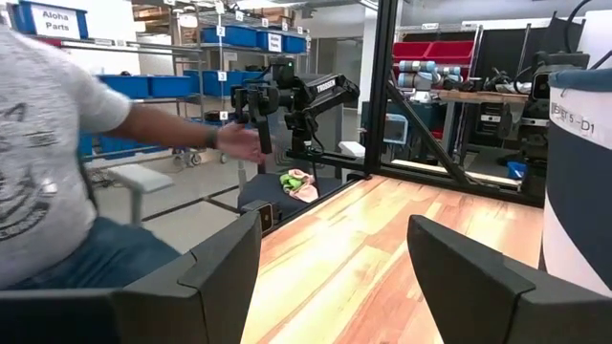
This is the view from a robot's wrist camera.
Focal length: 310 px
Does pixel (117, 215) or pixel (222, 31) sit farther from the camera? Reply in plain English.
It's pixel (222, 31).
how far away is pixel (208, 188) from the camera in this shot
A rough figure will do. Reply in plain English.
The depth is 3.0 m.
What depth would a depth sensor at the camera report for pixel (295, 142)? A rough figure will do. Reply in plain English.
Looks like 0.9 m.
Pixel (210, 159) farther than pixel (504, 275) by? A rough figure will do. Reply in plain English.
Around 3.8 m deeper.
